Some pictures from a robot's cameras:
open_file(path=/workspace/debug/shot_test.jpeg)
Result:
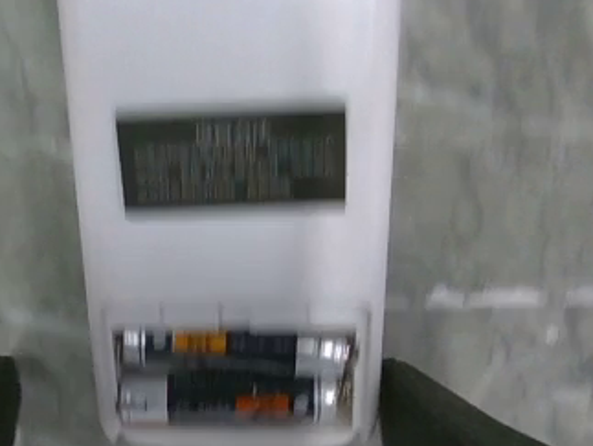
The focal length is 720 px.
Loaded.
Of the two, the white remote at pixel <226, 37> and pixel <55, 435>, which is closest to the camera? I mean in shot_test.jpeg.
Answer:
The white remote at pixel <226, 37> is closer to the camera.
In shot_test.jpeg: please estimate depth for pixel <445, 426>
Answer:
I'd say 0.106 m.
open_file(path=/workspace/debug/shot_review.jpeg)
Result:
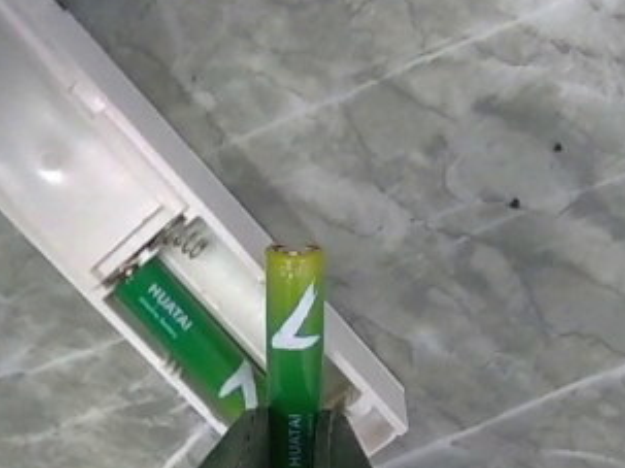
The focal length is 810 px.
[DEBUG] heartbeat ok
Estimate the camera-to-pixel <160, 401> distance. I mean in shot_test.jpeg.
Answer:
It's about 0.135 m away.
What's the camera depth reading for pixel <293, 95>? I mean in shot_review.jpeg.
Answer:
It's roughly 0.160 m from the lens.
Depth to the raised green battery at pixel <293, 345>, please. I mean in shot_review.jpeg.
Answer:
Depth: 0.139 m.
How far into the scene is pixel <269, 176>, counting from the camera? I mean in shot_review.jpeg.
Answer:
Estimated at 0.164 m.
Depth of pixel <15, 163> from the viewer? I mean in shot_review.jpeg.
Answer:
About 0.142 m.
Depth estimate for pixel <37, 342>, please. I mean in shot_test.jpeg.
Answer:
Roughly 0.146 m from the viewpoint.
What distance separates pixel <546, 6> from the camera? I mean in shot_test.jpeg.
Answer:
The depth is 0.134 m.
